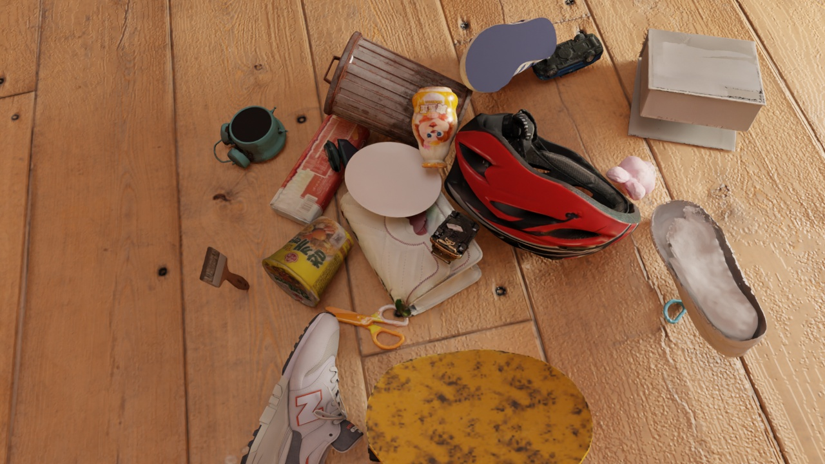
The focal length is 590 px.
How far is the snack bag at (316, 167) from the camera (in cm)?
94.7
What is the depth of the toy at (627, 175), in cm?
87.5
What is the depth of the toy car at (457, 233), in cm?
76.7
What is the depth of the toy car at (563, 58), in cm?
99.2
